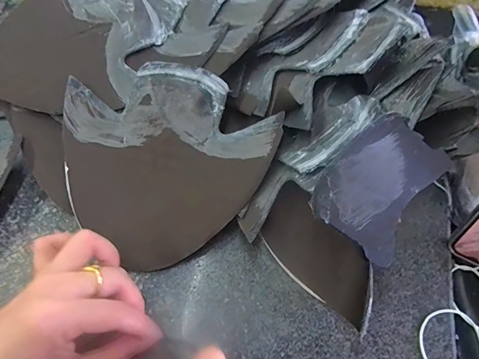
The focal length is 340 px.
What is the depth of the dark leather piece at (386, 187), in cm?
22.6
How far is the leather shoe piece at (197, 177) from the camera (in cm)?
29.6
